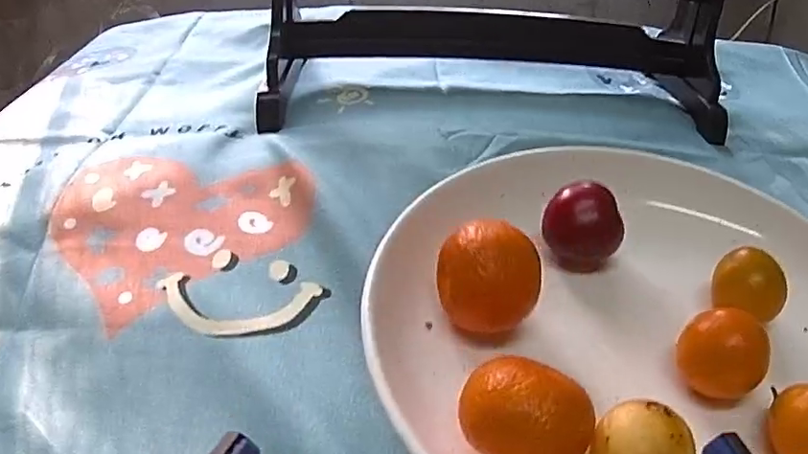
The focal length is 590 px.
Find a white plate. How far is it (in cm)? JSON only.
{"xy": [609, 326], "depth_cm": 26.1}
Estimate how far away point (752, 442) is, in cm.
21.5
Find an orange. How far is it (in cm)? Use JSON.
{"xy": [486, 265], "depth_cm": 22.9}
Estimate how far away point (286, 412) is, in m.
0.21
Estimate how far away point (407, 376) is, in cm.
21.0
